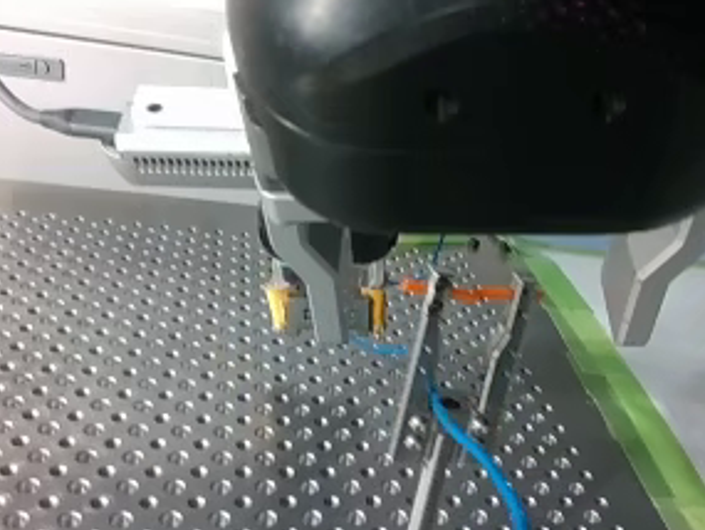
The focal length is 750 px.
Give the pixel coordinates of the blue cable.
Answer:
(476, 451)

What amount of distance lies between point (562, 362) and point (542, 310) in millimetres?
77

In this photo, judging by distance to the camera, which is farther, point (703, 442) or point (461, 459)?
point (703, 442)

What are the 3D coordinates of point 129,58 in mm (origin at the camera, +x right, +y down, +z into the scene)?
(-291, -271, 1036)

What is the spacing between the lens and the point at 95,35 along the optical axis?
3.347 feet

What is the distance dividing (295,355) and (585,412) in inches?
7.11

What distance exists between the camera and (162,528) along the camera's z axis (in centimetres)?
32.4

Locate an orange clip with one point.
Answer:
(456, 293)

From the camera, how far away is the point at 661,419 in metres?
0.451

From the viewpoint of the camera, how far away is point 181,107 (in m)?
0.284

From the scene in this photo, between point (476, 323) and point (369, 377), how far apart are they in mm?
119

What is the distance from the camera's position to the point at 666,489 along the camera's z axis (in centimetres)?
39.1

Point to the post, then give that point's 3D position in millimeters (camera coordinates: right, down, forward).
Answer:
(419, 365), at (19, 28, 209)

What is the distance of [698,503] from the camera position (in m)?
0.383

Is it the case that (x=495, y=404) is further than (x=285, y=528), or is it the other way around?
(x=285, y=528)

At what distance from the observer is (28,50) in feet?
3.350

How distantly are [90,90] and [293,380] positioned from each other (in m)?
0.747

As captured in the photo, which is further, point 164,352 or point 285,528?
point 164,352

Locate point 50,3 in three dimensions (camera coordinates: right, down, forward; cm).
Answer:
(-40.7, -35.4, 108.1)

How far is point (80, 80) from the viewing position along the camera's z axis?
3.413ft
